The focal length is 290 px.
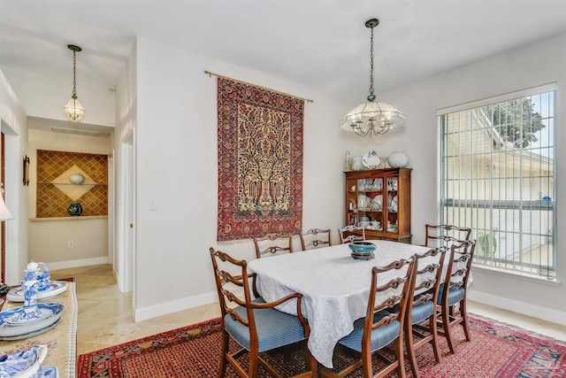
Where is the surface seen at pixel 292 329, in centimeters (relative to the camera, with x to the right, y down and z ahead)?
(5, 81, 169)

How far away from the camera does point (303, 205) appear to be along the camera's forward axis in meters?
4.16

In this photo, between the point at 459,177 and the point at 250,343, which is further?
the point at 459,177

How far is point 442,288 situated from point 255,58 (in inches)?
117

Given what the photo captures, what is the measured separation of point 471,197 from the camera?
137 inches

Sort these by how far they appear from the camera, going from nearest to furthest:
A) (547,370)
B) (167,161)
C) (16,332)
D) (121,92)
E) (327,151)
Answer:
(16,332) < (547,370) < (167,161) < (121,92) < (327,151)

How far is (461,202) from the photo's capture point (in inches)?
141

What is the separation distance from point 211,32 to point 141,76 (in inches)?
32.6

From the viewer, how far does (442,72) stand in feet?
12.0

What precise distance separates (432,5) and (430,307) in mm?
2354

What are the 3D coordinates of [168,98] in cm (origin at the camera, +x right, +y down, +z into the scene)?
(-120, -95, 307)

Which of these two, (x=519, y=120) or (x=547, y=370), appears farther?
(x=519, y=120)

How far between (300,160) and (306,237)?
110cm

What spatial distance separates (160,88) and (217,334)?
245cm

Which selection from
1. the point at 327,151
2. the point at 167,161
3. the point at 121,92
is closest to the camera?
the point at 167,161

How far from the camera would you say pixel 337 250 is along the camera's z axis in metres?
2.70

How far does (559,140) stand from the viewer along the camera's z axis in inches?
111

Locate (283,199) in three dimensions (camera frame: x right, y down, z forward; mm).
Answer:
(6, 142, 3912)

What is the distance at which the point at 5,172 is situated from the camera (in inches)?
131

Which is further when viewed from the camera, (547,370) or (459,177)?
(459,177)

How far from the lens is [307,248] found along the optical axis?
4.20 meters

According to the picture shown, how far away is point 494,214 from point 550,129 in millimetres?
998

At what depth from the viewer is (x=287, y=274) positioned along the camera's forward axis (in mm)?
1929
